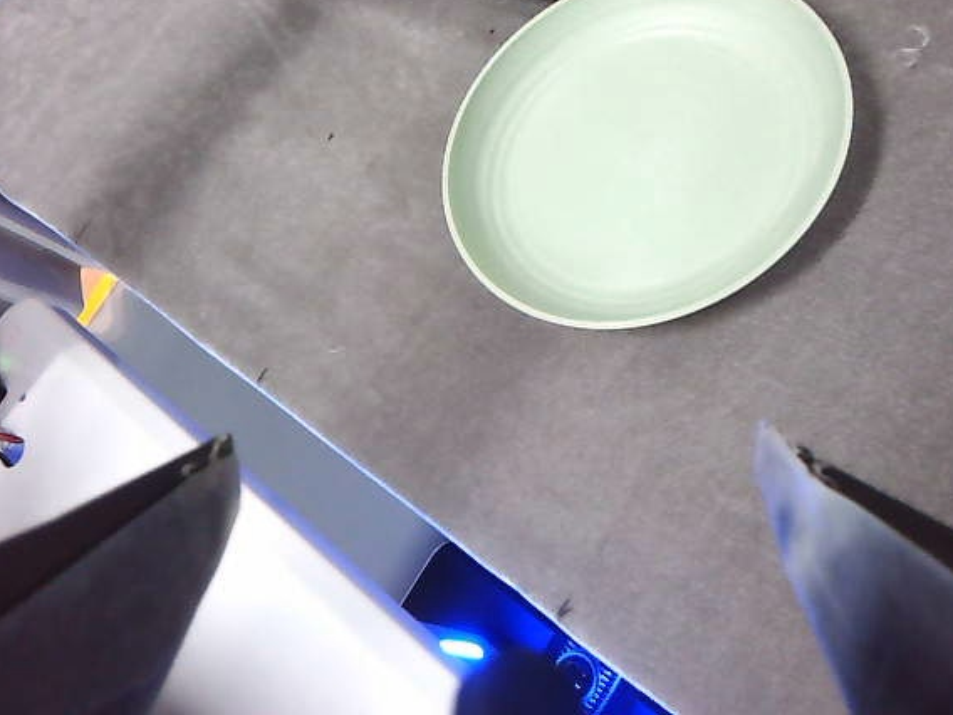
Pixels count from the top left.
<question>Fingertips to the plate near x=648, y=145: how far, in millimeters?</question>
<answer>281mm.</answer>
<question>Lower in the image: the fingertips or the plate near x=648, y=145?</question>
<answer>The fingertips.</answer>
